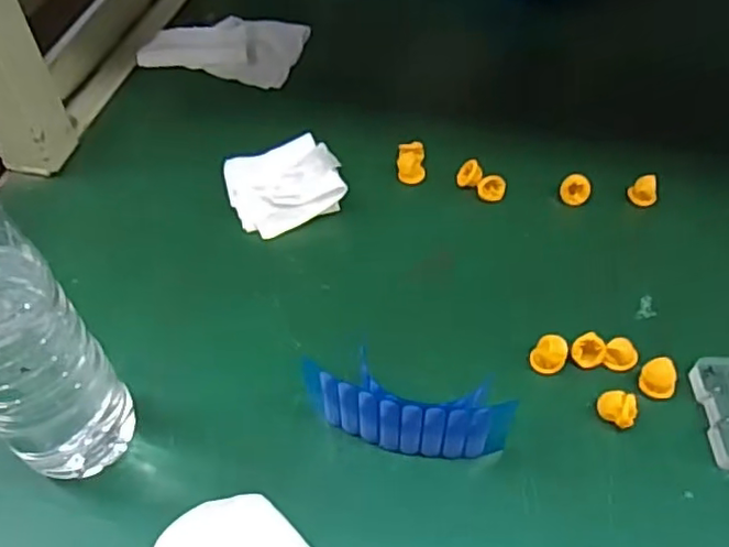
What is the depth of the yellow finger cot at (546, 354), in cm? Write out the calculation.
Endpoints: (548, 334), (548, 376)
Actual size ≈ 2.5 cm
Size in pixels = 376 − 334 = 42 px
Focal length ≈ 660 px
Distance from the camera = focal length × actual size / size in pixels = 660 × 2.5 / 42 = 39.3 cm
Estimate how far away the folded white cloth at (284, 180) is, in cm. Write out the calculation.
Endpoints: (229, 204), (340, 166)
Actual size ≈ 8.6 cm
Size in pixels = √((340 − 229)² + (204 − 166)²) = 117 px
Distance from the camera = focal length × actual size / size in pixels = 660 × 8.6 / 117 = 48.5 cm
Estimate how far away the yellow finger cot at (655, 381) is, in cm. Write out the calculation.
Endpoints: (658, 356), (658, 400)
Actual size ≈ 2.6 cm
Size in pixels = 400 − 356 = 44 px
Distance from the camera = focal length × actual size / size in pixels = 660 × 2.6 / 44 = 39.0 cm
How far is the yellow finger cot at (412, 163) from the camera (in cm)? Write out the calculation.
Endpoints: (411, 141), (411, 185)
Actual size ≈ 3.4 cm
Size in pixels = 185 − 141 = 44 px
Distance from the camera = focal length × actual size / size in pixels = 660 × 3.4 / 44 = 51.0 cm
